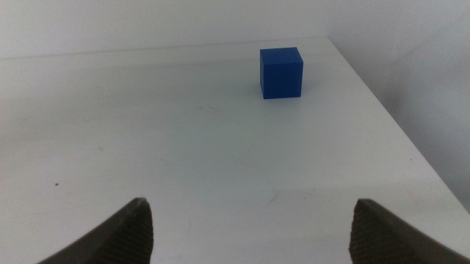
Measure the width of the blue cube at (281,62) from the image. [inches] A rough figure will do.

2 inches

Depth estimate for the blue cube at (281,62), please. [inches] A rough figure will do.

17 inches

